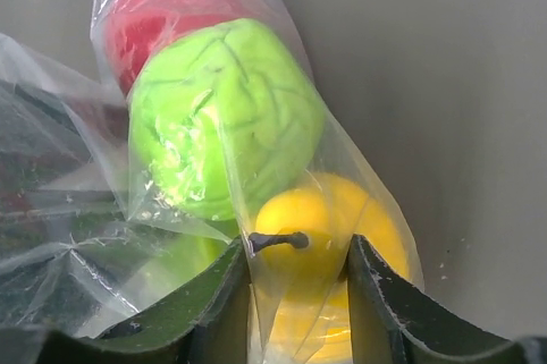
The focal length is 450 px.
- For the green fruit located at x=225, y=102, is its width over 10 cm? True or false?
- False.
